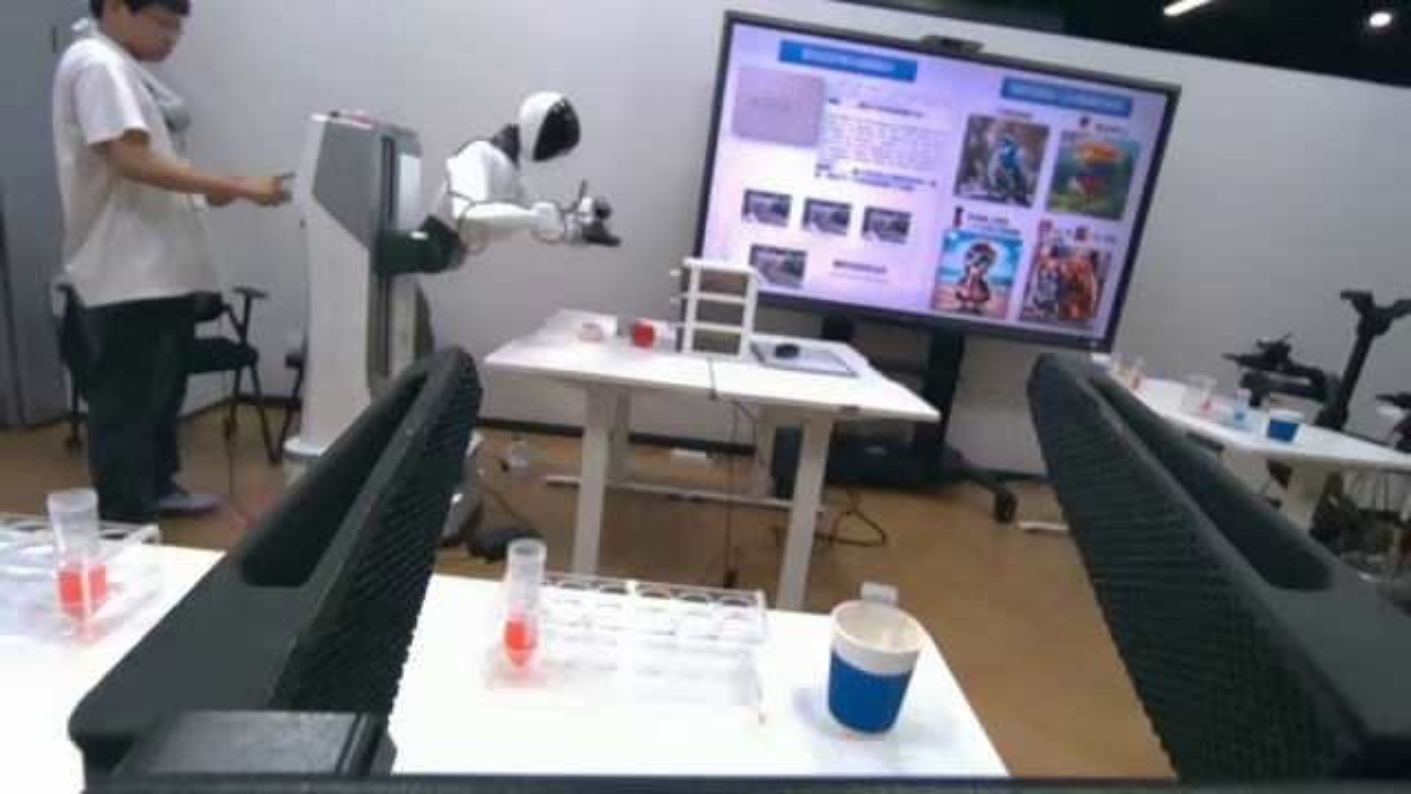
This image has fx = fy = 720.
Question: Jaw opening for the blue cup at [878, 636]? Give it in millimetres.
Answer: 65 mm

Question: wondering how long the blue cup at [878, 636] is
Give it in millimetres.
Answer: 104 mm

